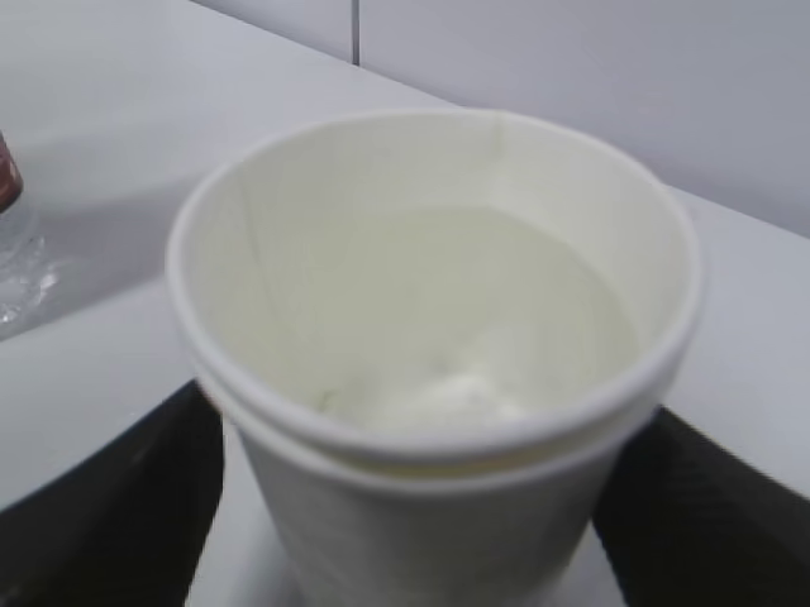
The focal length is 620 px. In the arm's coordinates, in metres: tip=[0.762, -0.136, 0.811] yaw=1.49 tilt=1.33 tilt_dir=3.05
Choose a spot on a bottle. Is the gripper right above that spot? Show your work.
Bottle: pixel (27, 277)
Going straight down, the gripper lands at: (389, 519)
Error right in the image ≈ -0.120 m
Error up in the image ≈ 0.088 m
Image right, in the arm's axes = (cos(yaw), sin(yaw)) = (cos(1.49), sin(1.49)) = (0.081, 0.997)
Image up, in the arm's axes = (-sin(yaw), cos(yaw)) = (-0.997, 0.081)
Move = error right × image right + error up × image up = -0.120 × (0.081, 0.997) + 0.088 × (-0.997, 0.081) = (-0.097, -0.113) m
New position = tip + move = (0.762, -0.136) + (-0.097, -0.113) = (0.665, -0.249) m
Distance to move = √((-0.097)² + (-0.113)²) = 0.149 m
Lined up (within 0.02 m)? 0.149 ≥ 0.02, so no
